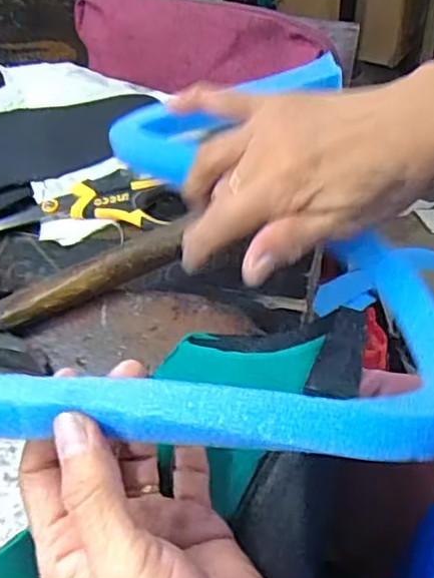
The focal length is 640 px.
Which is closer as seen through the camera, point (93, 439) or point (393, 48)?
point (93, 439)

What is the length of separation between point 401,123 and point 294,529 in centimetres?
19.8

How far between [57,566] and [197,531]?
56mm

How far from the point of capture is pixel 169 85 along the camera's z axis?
20.28 inches

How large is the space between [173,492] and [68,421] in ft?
0.23

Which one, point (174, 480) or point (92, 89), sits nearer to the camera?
point (174, 480)

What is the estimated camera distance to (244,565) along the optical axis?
254mm

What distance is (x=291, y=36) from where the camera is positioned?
464 mm

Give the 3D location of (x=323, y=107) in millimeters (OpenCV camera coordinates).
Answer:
(53, -91, 315)

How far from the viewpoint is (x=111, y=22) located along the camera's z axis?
1.654ft

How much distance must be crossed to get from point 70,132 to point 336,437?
0.35m

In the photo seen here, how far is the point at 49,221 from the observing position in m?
0.45

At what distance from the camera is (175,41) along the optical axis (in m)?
0.49

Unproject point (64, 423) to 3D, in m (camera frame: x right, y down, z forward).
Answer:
(-0.054, 0.048, 0.236)

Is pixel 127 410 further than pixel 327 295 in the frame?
No

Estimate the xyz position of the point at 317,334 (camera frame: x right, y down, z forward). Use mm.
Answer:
(53, 24, 335)

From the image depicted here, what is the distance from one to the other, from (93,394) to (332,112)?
6.92 inches

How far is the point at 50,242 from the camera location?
438mm

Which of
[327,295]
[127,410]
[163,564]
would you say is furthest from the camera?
[327,295]

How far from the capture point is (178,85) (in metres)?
0.51

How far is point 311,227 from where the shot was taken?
30.6cm

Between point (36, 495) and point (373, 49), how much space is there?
63.95 inches

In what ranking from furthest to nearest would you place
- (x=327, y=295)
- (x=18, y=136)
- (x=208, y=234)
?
(x=18, y=136), (x=327, y=295), (x=208, y=234)
